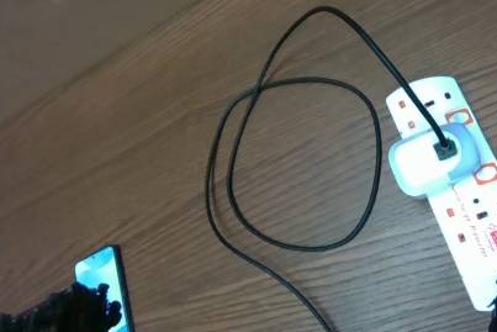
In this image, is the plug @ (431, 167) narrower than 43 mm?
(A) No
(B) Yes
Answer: (A) No
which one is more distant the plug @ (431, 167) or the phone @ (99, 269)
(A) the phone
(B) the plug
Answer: (A) the phone
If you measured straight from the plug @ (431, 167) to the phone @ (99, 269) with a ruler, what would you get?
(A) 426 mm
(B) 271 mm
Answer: (A) 426 mm
